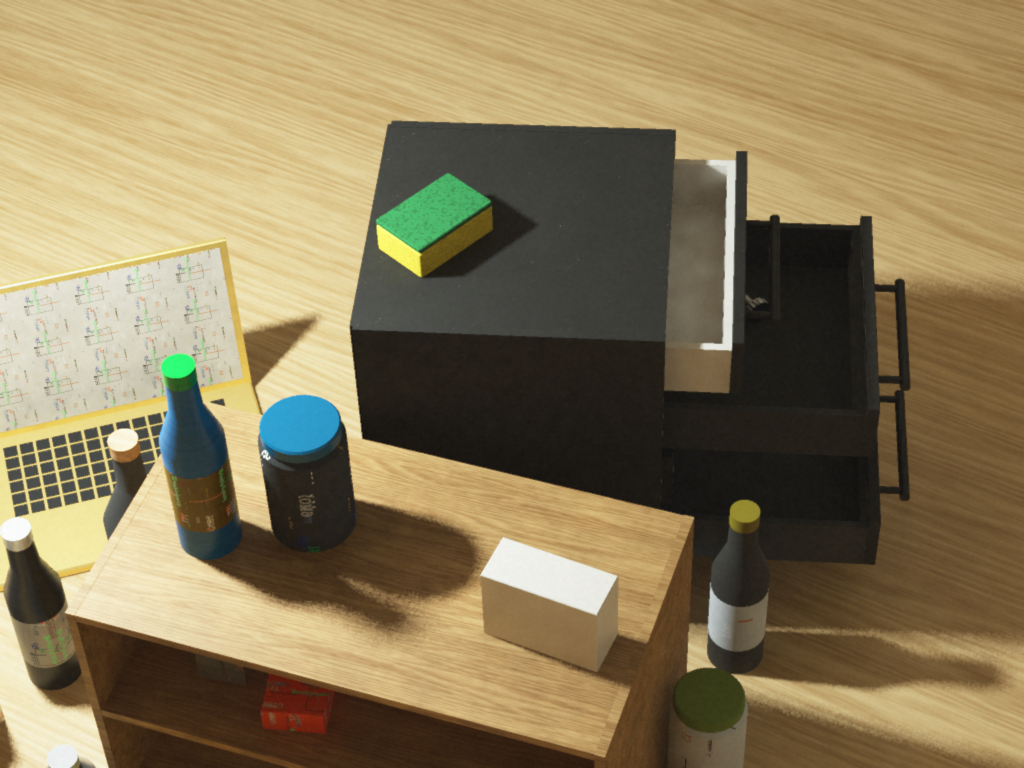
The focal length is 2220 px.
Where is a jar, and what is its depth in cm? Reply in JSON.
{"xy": [707, 721], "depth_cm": 214.8}
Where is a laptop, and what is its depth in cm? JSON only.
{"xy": [104, 382], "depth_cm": 260.7}
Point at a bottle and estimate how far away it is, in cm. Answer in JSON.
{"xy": [38, 610], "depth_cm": 227.5}
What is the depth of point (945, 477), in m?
2.545
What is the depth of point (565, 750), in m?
1.939
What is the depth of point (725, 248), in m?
2.246
